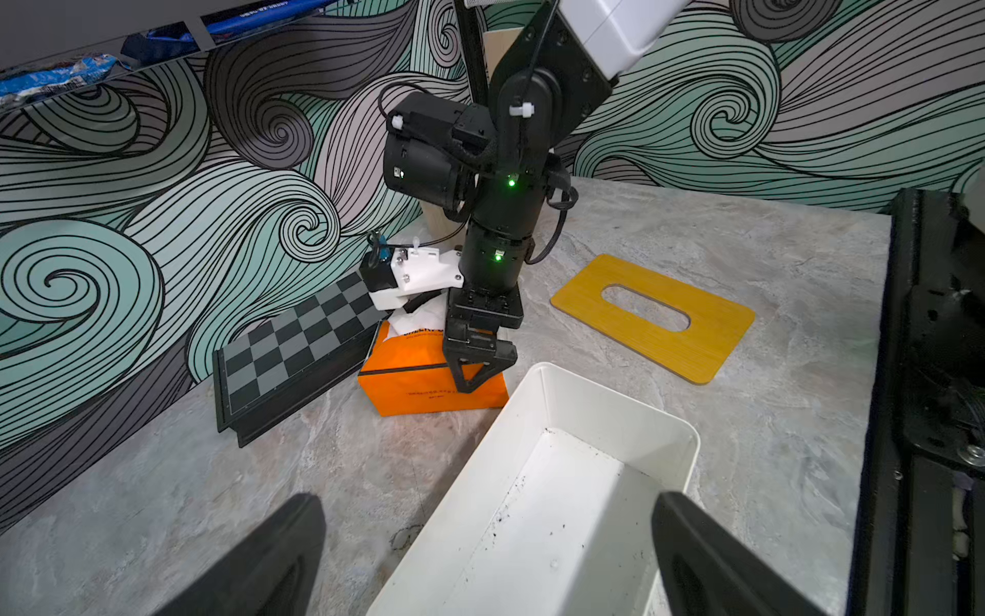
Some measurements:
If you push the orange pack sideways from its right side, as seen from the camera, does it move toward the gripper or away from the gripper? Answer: Away from the gripper
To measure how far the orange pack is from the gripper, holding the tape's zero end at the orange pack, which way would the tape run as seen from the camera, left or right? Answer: Right
